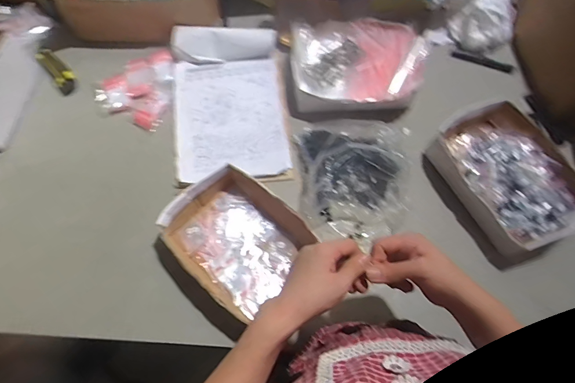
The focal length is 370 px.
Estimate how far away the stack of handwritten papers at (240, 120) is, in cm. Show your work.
Edges: (272, 57), (272, 180)
True size ≈ 25.0 cm
Size in the image = 180 - 57 = 123 px
Depth = focal length * true size / size in the image = 370 * 25.0 / 123 = 75.2 cm
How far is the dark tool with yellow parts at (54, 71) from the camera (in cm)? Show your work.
Edges: (41, 48), (73, 92)
True size ≈ 11.6 cm
Size in the image = sqrt((73 - 41)^2 + (92 - 48)^2) = 54 px
Depth = focal length * true size / size in the image = 370 * 11.6 / 54 = 79.5 cm
